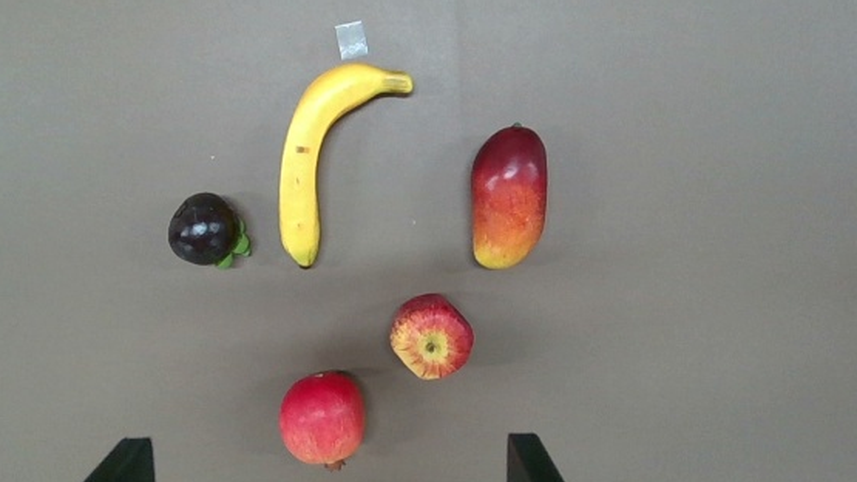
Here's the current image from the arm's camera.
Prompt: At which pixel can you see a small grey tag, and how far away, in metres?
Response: (354, 40), 0.524 m

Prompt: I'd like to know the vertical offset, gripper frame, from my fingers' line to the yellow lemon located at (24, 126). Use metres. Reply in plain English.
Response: I can't answer that: there isn't a yellow lemon in the photo.

